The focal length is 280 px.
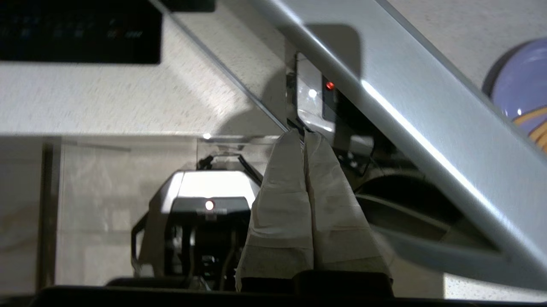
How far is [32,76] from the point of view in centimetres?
38.4

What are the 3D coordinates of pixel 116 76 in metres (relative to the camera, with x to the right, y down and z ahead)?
(-0.222, -0.108, 0.383)

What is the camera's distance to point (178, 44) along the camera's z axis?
0.387 metres

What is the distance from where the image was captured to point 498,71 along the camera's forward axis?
1.277 feet

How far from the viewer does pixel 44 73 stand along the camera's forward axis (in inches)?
15.09

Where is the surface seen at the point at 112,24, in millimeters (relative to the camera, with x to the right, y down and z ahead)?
(-228, -181, 382)

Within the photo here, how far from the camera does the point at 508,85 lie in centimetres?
38.5

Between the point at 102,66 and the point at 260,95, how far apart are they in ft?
0.738

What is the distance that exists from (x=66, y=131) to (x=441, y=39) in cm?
55.1

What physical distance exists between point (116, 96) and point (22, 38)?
0.156 meters

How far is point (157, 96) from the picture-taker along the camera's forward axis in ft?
1.258

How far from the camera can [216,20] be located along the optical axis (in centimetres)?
39.1

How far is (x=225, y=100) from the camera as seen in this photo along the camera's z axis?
387 mm

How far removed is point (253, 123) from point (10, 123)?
0.344m

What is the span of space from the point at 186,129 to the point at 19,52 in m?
0.259

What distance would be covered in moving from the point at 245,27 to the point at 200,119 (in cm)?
14.6

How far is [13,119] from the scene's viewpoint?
15.14 inches

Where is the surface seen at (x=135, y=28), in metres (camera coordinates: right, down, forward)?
(-0.195, -0.175, 0.382)
